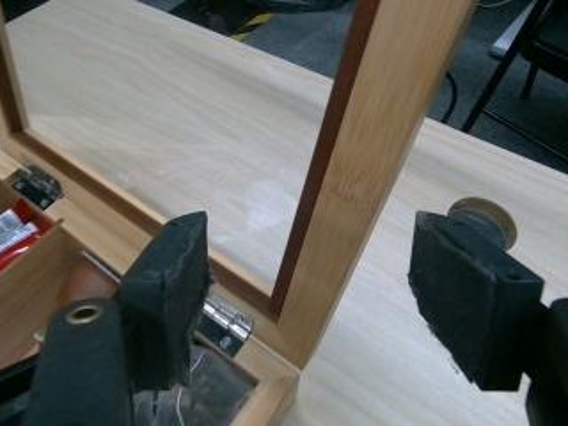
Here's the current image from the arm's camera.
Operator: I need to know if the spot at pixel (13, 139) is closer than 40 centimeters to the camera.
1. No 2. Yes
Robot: 2.
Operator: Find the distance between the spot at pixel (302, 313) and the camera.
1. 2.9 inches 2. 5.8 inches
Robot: 2.
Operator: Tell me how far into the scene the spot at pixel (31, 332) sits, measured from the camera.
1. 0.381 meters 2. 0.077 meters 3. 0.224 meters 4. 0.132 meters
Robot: 3.
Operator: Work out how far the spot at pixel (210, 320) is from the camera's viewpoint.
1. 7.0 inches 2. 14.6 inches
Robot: 1.
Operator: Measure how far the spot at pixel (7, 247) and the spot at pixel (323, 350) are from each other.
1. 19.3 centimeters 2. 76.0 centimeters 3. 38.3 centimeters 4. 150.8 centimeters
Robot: 1.
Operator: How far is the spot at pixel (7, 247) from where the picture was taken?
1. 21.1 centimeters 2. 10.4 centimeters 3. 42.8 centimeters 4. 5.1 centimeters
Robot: 1.
